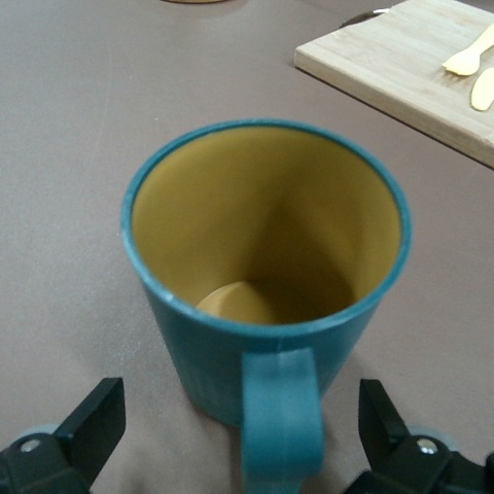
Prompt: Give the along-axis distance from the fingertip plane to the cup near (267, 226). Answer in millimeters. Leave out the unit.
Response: 20

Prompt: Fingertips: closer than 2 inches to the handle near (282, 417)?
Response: no

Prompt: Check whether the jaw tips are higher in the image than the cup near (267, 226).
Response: no

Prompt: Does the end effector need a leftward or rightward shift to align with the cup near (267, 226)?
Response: right

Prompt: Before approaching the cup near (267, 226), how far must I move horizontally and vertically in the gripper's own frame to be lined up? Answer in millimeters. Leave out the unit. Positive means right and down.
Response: 10, -72

